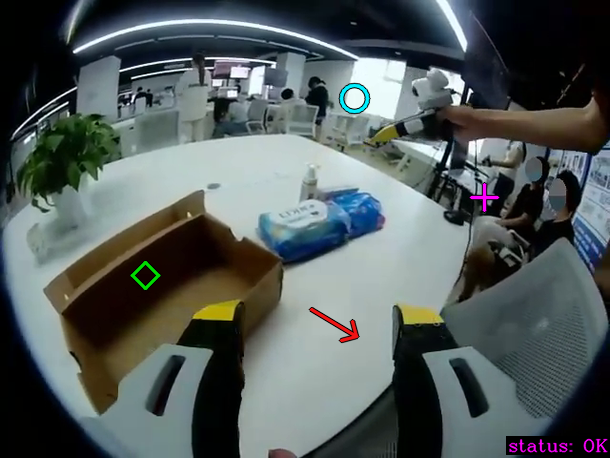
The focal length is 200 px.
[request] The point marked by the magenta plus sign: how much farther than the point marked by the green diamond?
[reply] The point marked by the magenta plus sign is 17.2 in farther back.
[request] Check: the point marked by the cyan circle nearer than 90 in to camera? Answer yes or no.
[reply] No
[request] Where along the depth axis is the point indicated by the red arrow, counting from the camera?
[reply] The point indicated by the red arrow sits about 9.7 in away.
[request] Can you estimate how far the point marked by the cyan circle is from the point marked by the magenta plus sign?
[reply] Estimated: 219.6 in.
